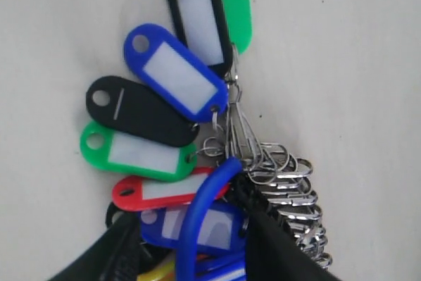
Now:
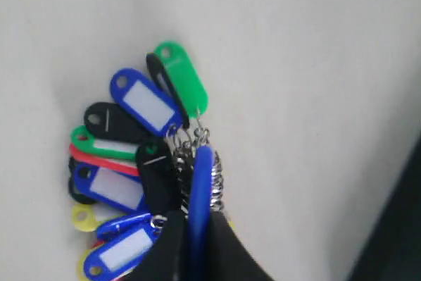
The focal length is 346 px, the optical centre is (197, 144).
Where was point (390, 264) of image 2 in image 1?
out of view
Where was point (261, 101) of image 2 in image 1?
[373, 91]
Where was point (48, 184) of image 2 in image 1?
[88, 190]
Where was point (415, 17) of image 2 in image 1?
out of view
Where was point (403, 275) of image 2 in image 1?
out of view
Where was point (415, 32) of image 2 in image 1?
out of view
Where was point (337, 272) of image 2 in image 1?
out of view
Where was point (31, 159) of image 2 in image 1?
[68, 157]
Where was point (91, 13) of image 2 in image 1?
out of view
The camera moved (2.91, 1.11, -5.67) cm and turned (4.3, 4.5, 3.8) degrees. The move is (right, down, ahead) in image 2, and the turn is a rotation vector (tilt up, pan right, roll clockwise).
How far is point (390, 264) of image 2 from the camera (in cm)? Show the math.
Match in image 1: out of view, so can't triangulate
Depth by eye ≈ 29.3 cm
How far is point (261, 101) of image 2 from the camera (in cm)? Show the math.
Match in image 1: (373, 91)
Lens distortion: small
With the camera's turn undone = (373, 91) rotated by (-4.3, -4.5, -3.8) degrees = (336, 109)
Parallax in x = 336 - 261 = 75 px
Pixels from centre = 336 - 197 = 139 px
Depth = (focal length × move right - pixels from centre × move ahead) / parallax = (346 × 2.91 - 139 × (-5.67)) / 75 = (1006.86 - (-788.13)) / 75 = 1794.99 / 75 = 23.9 cm
